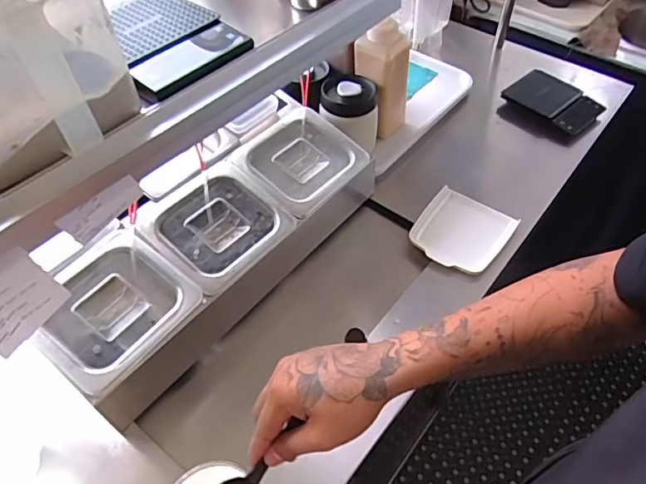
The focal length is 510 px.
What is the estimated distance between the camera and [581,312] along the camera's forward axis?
0.392 meters

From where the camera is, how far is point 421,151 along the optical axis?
1.038 meters

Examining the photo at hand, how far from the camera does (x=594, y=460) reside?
0.330 meters

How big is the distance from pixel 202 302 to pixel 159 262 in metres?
0.081

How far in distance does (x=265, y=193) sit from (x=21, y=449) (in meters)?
0.455

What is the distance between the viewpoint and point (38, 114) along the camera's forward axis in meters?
0.450

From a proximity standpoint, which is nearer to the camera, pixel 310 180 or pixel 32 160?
pixel 32 160

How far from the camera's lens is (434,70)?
3.648 feet

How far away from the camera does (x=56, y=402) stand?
0.693 meters

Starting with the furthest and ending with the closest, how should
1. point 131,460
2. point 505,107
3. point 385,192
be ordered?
point 505,107, point 385,192, point 131,460

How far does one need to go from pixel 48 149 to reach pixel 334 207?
21.23 inches

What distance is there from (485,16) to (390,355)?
1262 millimetres

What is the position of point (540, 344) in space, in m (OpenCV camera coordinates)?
(0.177, 0.084, 0.399)

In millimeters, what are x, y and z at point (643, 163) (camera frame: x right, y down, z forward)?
(788, -194, 1190)

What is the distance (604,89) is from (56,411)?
115.4 centimetres

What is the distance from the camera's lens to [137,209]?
0.743 m

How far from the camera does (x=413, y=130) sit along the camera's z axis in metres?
1.017

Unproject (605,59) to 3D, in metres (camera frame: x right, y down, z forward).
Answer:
(0.668, -0.432, 1.149)

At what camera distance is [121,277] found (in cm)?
68.9

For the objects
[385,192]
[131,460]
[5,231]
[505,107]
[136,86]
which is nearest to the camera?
[5,231]

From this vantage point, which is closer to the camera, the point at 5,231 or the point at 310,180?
the point at 5,231

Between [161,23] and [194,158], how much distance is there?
230 mm

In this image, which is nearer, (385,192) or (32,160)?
(32,160)
